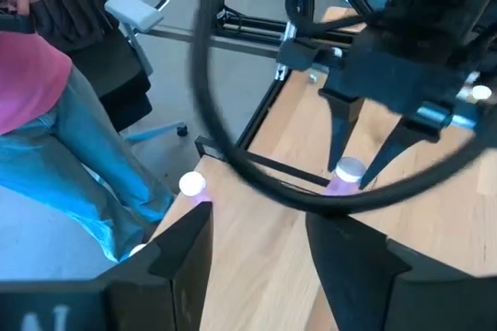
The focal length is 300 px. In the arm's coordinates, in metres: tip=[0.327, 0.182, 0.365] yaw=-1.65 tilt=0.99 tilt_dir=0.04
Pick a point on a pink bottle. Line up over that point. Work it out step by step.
Pink bottle: at (351, 169)
Spot straight below the gripper: (288, 312)
Gap right in the picture ≈ 0.068 m
Gap up in the picture ≈ 0.099 m
Picture right, in the arm's axes = (cos(yaw), sin(yaw)) = (cos(-1.65), sin(-1.65)) = (-0.079, -0.997)
Picture up, in the arm's axes = (-sin(yaw), cos(yaw)) = (0.997, -0.079)
Move = gap right × picture right + gap up × picture up = 0.068 × (-0.079, -0.997) + 0.099 × (0.997, -0.079) = (0.093, -0.076) m
Target = tip + move = (0.327, 0.182) + (0.093, -0.076) = (0.420, 0.106) m
Length of the move = √(0.093² + (-0.076)²) = 0.120 m
Lined up to begin with (within 0.02 m)? 0.120 ≥ 0.02, so no
